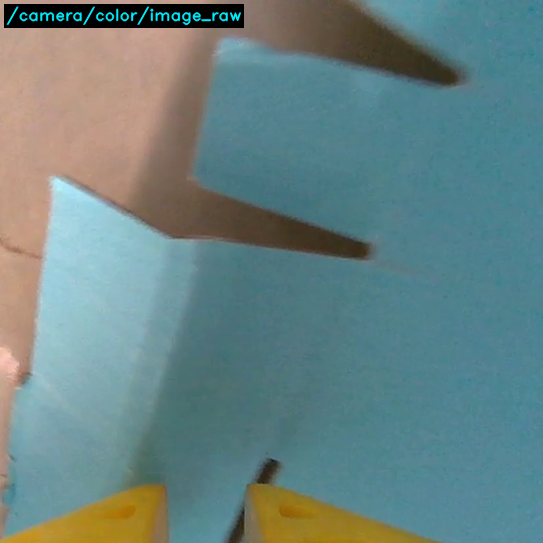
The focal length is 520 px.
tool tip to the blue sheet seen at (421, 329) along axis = 3.8 cm
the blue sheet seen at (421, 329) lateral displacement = right by 5.0 cm
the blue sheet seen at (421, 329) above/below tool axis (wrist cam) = up by 1.7 cm
